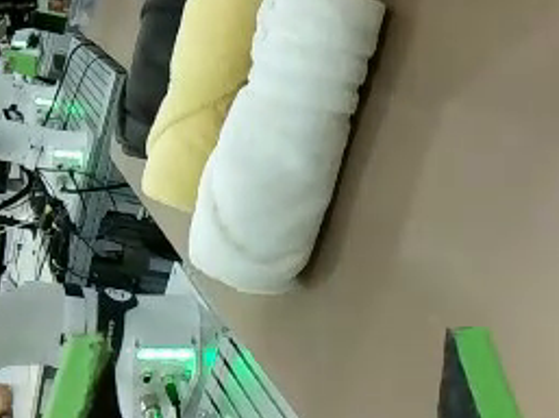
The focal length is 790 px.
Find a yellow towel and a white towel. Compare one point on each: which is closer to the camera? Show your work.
Yellow towel: pixel (209, 66), depth: about 64.9 cm
White towel: pixel (277, 157), depth: about 49.2 cm
Depths: 49.2 < 64.9
Answer: white towel
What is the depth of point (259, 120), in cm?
49.6
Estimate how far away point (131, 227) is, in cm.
227.0
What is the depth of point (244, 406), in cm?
89.8
